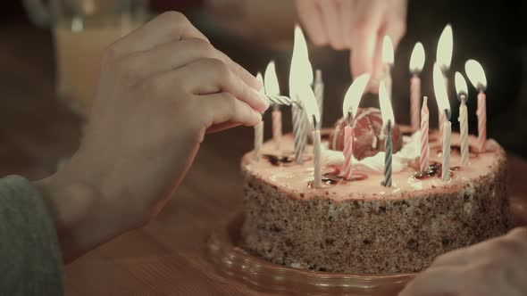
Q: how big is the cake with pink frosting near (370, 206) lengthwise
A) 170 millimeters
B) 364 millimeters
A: A
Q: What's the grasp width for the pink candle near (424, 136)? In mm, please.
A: 4 millimeters.
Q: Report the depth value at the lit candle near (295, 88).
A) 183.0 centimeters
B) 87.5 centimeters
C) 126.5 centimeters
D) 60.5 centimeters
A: B
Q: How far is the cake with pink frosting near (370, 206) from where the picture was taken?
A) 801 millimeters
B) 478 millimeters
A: A
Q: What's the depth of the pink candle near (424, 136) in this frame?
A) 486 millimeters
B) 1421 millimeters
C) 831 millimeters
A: C
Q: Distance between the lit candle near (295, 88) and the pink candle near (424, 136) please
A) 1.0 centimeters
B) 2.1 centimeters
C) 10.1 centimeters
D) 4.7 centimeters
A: C
